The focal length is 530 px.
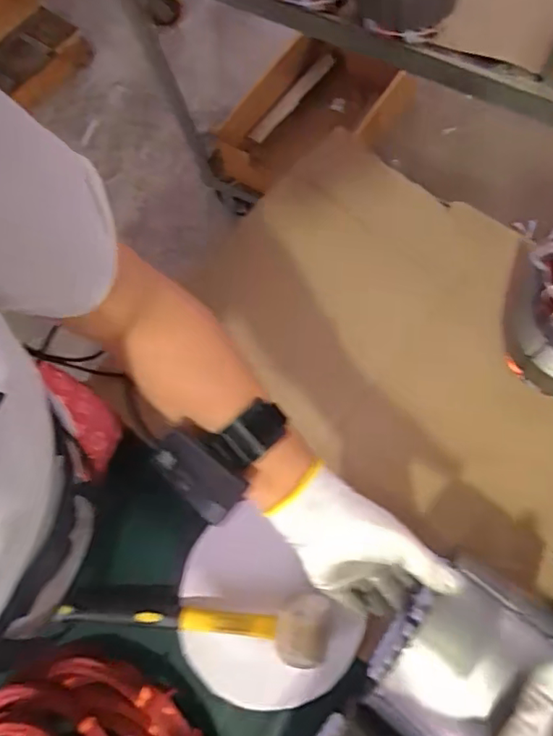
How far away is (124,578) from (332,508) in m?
0.320

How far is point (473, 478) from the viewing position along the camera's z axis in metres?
0.606

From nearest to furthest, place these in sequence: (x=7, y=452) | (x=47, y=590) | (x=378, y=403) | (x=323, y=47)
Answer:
(x=7, y=452) → (x=47, y=590) → (x=378, y=403) → (x=323, y=47)

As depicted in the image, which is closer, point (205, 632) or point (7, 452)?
point (7, 452)

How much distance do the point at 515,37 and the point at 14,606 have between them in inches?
39.21

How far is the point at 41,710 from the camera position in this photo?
23.05 inches

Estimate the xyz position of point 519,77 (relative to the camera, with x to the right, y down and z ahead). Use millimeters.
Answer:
(346, -415, 692)

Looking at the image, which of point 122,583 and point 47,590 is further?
point 122,583

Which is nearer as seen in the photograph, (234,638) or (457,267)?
(234,638)

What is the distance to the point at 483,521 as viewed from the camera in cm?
56.1

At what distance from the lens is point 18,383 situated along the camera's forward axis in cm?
28.5

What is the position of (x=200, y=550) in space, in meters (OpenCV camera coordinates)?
(-0.077, 0.194, 0.602)

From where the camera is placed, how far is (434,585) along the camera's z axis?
39.9cm

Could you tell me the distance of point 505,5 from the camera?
0.779 metres

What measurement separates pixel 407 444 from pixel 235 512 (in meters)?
0.203

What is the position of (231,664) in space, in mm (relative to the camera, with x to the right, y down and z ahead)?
(-39, 293, 560)

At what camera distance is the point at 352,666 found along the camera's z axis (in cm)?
54.7

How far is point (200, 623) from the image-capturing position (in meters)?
0.564

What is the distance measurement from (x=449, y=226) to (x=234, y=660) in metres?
0.559

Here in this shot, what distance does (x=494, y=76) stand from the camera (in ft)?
2.297

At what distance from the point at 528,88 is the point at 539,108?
0.033 meters

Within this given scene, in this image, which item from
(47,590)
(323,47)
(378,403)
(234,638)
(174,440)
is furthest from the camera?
(323,47)

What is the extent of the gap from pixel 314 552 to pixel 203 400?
0.470 feet
